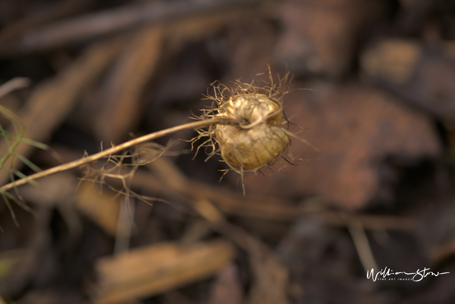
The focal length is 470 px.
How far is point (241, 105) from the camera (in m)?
0.115
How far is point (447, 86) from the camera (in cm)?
16.9
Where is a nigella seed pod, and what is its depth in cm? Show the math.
Position in the image: (247, 125)
Opposite edges: (221, 177), (288, 72)
Span in pixels = sqrt((288 - 221)^2 + (177 - 72)^2) = 125 px
Physical span ≈ 3.0 cm
Distance from the camera = focal length * physical span / span in pixels = 470 * 3.0 / 125 = 11.3 cm
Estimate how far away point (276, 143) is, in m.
0.114
